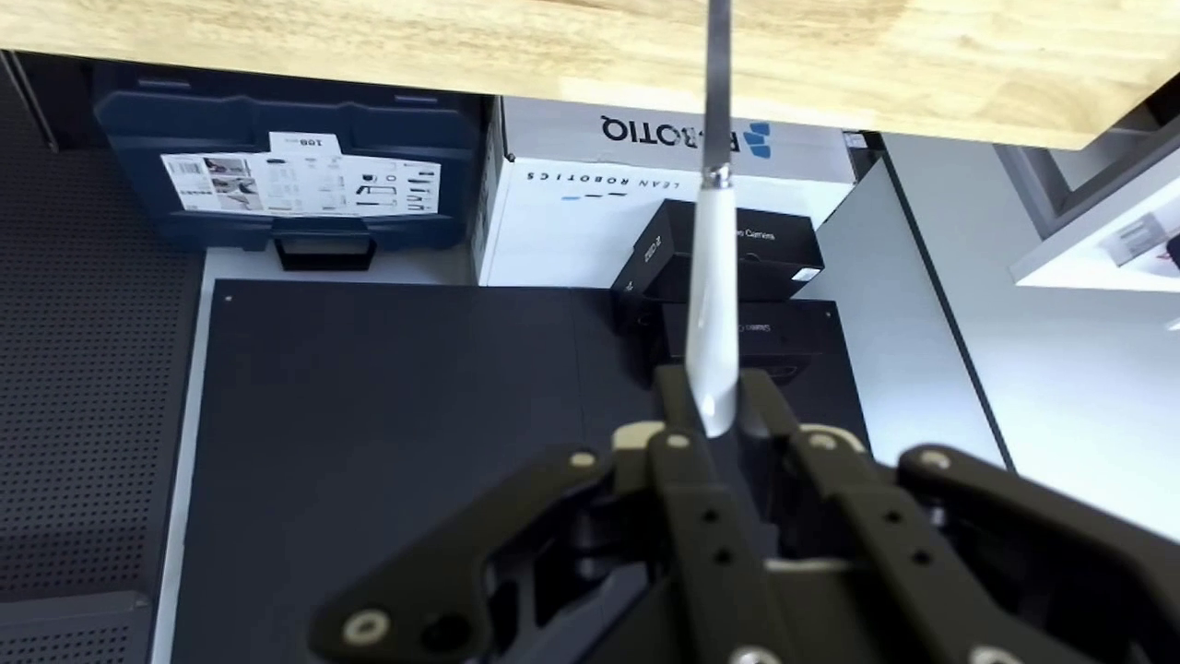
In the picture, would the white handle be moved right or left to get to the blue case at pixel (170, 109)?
left
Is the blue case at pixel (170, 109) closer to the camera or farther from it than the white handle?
farther
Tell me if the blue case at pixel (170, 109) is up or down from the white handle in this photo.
up
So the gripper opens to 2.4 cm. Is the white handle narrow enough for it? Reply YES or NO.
YES
